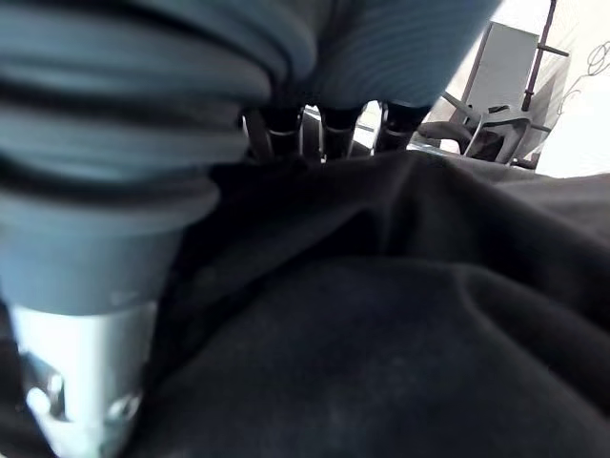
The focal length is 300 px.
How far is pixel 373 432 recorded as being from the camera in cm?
6.5

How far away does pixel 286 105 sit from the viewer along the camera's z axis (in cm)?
9.3

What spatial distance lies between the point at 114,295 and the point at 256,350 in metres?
0.036

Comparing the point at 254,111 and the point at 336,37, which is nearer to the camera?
the point at 336,37

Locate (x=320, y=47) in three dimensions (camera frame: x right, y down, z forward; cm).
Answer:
(0.7, -4.8, 7.4)

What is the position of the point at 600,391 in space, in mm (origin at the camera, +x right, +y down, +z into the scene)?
(74, 35, 70)

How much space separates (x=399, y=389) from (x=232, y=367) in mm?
41

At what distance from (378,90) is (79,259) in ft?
0.281

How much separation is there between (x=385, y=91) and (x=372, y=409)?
0.085 metres

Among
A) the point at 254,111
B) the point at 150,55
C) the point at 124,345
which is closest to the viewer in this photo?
the point at 150,55

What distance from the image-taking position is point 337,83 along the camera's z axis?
8.5 cm

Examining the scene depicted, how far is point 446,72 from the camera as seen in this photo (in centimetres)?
8.2

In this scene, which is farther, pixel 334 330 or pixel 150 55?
pixel 334 330

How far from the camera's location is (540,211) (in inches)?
3.60

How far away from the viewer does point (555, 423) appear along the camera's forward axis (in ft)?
0.207

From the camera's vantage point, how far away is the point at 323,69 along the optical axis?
0.080m

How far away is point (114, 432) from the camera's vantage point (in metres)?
0.070
